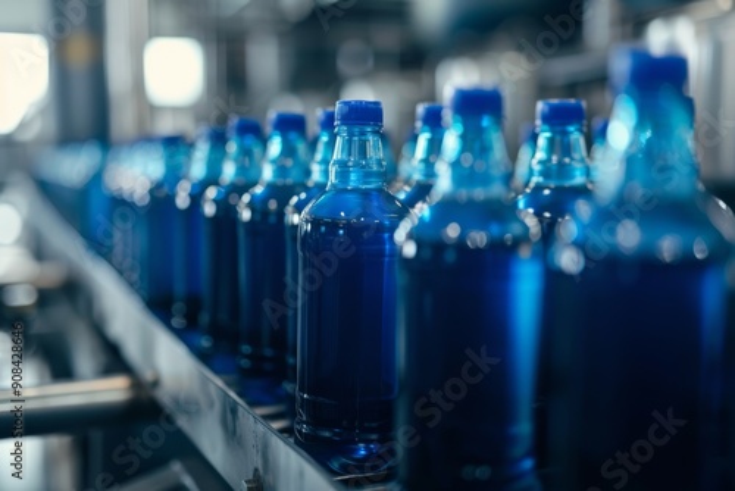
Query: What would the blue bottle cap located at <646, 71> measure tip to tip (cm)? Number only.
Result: 3.0
